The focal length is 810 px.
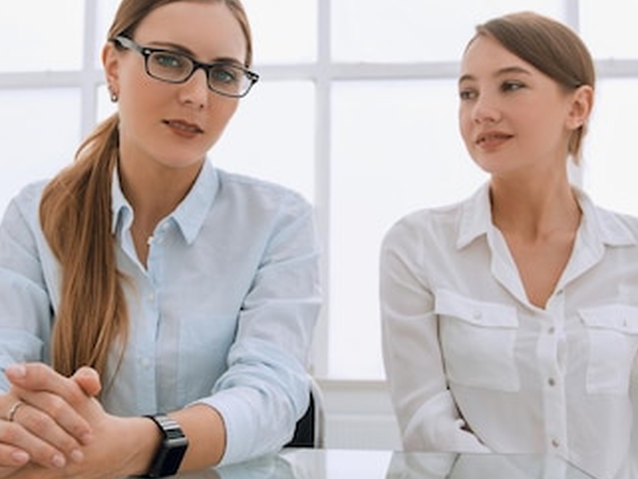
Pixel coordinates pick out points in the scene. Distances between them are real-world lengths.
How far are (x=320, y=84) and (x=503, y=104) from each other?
3277mm

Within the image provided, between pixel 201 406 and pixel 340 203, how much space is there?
3752 millimetres

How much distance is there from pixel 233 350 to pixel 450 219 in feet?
2.07

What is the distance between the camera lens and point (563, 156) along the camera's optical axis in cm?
171

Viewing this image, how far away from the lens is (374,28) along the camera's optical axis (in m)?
4.83

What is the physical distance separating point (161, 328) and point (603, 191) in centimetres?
381

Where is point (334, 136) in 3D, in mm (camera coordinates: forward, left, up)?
(4798, -91, 592)

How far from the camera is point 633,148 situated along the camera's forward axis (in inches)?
183

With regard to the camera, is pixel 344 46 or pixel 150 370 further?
pixel 344 46

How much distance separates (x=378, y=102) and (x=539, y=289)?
132 inches

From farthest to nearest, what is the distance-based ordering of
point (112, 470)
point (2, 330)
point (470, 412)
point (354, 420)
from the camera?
point (354, 420)
point (470, 412)
point (2, 330)
point (112, 470)

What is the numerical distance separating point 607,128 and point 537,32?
3353mm

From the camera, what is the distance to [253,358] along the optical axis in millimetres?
1214

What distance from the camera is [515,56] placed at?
158cm

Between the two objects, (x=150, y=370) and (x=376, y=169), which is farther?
(x=376, y=169)

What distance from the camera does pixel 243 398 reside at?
1.08m

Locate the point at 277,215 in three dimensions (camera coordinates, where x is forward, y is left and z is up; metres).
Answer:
(1.43, 0.07, 0.04)

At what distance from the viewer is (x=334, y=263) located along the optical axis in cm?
472

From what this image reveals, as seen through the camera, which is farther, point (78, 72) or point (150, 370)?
point (78, 72)

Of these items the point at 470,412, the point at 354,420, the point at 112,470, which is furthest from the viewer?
the point at 354,420

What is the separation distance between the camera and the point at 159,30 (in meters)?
1.29

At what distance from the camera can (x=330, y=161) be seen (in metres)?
4.77

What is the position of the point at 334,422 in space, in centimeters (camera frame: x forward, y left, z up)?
(427, -8, -98)
